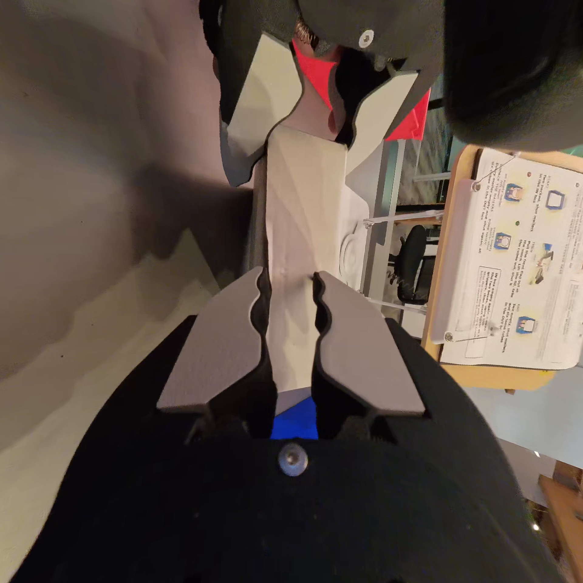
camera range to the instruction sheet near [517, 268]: 34 cm
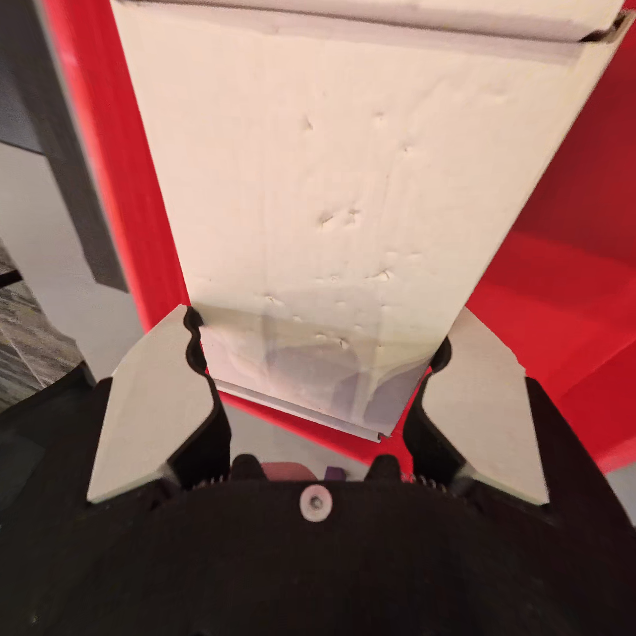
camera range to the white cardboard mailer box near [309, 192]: 7 cm
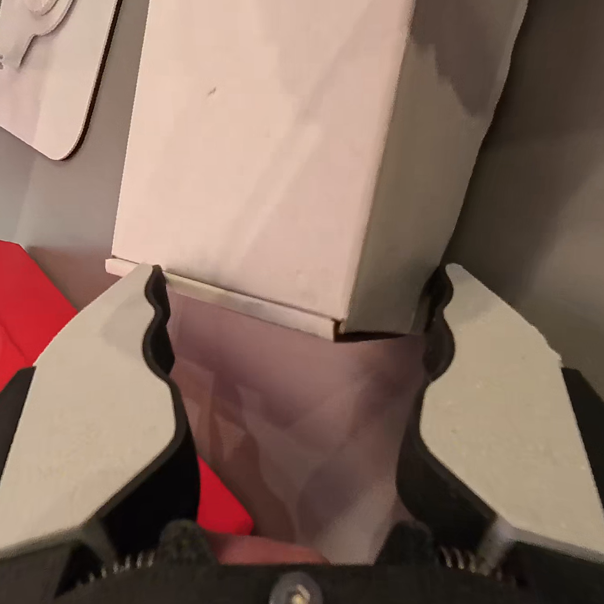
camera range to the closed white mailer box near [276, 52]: 12 cm
